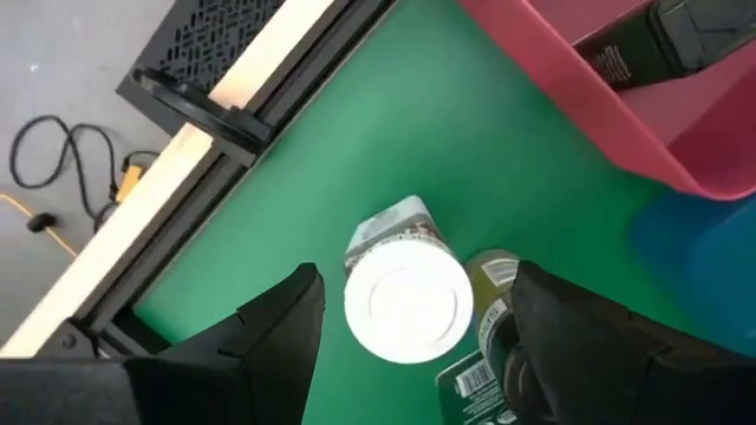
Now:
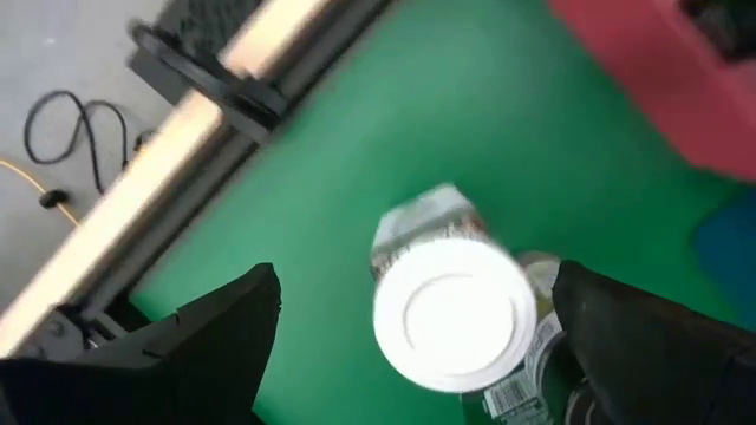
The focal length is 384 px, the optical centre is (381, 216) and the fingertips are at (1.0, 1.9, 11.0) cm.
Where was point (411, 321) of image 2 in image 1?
[374, 304]
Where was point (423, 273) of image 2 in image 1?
[382, 268]
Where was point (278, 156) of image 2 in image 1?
[264, 177]
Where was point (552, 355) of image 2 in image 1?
[496, 333]
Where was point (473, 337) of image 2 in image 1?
[424, 317]
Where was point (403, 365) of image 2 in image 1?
[366, 340]
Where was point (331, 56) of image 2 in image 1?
[309, 87]
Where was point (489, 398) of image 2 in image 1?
[460, 381]
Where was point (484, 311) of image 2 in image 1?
[432, 297]
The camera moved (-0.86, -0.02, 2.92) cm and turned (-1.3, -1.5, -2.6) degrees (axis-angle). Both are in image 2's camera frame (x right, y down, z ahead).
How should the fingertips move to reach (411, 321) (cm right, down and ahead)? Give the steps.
Same point in image 1: (374, 304)
Lens distortion: small
Corrected for the turn = (374, 304) rotated by (1.3, 1.5, 2.6) degrees = (380, 295)
Parallax in x = 380 - 411 = -31 px
Pixels from centre = 380 - 381 = -1 px
Depth = (focal length · move right - pixels from centre · move ahead) / parallax = (384 · (-0.86) - (-1) · 2.92) / (-31) = (-330.24 - (-2.92)) / (-31) = -327.32 / (-31) = 10.6 cm
Right of the camera = (x - centre x) · depth / focal length = (411 - 381) · 10.6 / 384 = 0.8 cm
Down from the camera = (y - centre y) · depth / focal length = (321 - 216) · 10.6 / 384 = 2.9 cm
Offset = (right, down, depth) - fingertips = (0.8, 2.9, 10.6) - (1.0, 1.9, 11.0) = (-0.2, 1.0, -0.4) cm
Between the fingers? yes
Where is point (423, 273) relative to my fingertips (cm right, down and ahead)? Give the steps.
Same point in image 1: (382, 268)
Lens distortion: small
Corrected for the turn = (382, 268) rotated by (1.3, 1.5, 2.6) degrees = (390, 259)
Parallax in x = 390 - 423 = -33 px
Pixels from centre = 390 - 381 = 9 px
Depth = (focal length · move right - pixels from centre · move ahead) / parallax = (384 · (-0.86) - 9 · 2.92) / (-33) = (-330.24 - 26.28) / (-33) = -356.52 / (-33) = 10.8 cm
Right of the camera = (x - centre x) · depth / focal length = (423 - 381) · 10.8 / 384 = 1.2 cm
Down from the camera = (y - centre y) · depth / focal length = (273 - 216) · 10.8 / 384 = 1.6 cm
Offset = (right, down, depth) - fingertips = (1.2, 1.6, 10.8) - (1.0, 1.9, 11.0) = (0.2, -0.3, -0.2) cm
Between the fingers? yes
